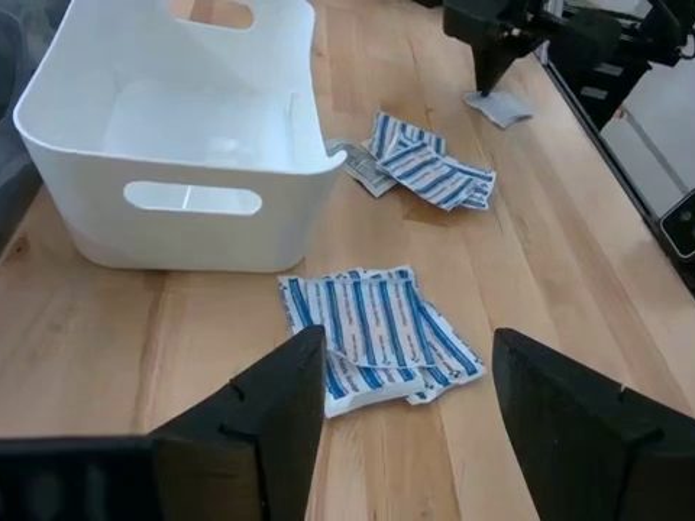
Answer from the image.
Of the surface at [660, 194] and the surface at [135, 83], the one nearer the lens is the surface at [135, 83].
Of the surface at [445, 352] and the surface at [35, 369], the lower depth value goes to the surface at [35, 369].
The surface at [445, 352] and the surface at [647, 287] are 19.5 centimetres apart.
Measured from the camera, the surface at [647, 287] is 34.2 centimetres away.
